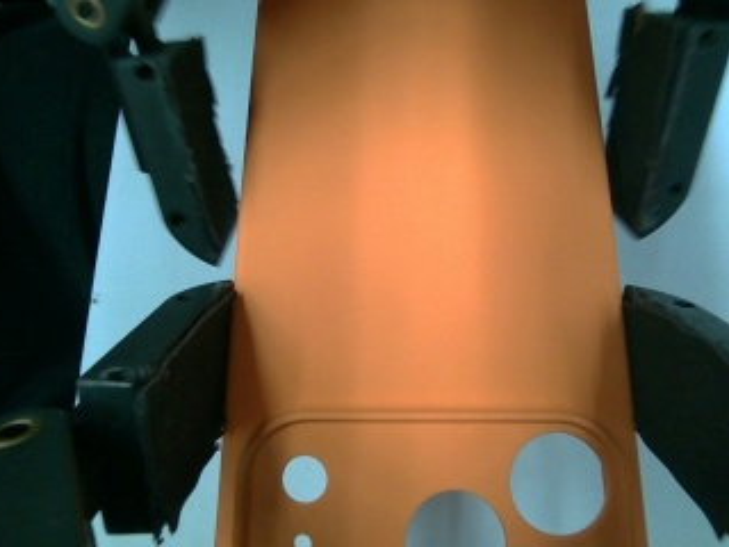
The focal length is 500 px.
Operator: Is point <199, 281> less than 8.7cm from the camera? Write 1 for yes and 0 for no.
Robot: 0
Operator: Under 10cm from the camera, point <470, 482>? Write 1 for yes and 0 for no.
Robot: 1
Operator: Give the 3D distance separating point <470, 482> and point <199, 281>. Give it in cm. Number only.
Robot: 12.4
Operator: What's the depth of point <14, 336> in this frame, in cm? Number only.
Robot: 24.1
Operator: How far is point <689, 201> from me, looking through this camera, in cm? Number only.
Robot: 17.1
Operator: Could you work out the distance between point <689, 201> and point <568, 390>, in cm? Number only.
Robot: 13.0
